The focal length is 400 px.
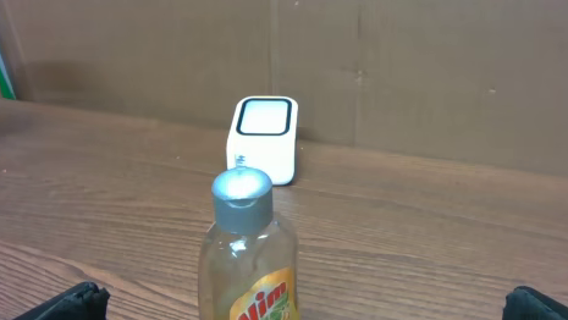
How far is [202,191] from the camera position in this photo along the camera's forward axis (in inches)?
20.85

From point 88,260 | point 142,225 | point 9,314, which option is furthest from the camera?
point 142,225

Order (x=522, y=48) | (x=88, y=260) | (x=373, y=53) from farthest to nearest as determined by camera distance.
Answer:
1. (x=373, y=53)
2. (x=522, y=48)
3. (x=88, y=260)

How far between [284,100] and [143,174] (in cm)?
22.6

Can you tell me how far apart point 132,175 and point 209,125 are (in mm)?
219

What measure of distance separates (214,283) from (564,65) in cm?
51.6

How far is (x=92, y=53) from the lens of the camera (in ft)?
2.733

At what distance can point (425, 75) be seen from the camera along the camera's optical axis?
561 millimetres

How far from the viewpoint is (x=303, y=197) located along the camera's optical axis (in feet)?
1.666

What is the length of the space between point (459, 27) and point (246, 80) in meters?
0.351

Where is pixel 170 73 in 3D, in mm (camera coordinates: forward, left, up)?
(759, 211, 161)

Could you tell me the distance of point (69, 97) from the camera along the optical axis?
92.1cm

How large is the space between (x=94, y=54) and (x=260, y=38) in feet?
1.282

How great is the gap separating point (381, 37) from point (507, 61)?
0.175m

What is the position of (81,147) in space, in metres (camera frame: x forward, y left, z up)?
(0.675, 0.331, 0.021)

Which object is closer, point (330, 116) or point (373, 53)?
point (373, 53)

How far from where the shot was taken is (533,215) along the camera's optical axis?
45.1 cm

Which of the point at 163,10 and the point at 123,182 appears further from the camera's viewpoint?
the point at 163,10

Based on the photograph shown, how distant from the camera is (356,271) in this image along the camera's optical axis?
376mm

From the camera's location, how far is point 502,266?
0.372m

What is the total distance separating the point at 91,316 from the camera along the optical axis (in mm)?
92

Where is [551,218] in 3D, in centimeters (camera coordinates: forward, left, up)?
(44.4, -31.8, -6.9)

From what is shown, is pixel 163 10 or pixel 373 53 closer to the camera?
pixel 373 53
